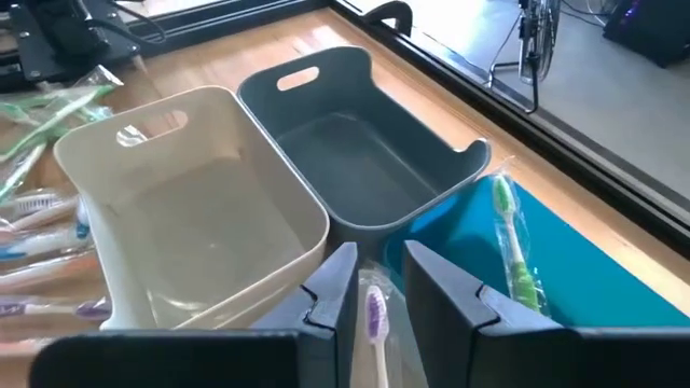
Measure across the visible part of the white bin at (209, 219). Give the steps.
True size ≈ 14.8 cm
Edges: (95, 240), (303, 185)
Apparent size = √((303 − 95)² + (240 − 185)²) = 215 px
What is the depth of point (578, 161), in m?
0.354
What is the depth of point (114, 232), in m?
0.282
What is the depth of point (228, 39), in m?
0.506
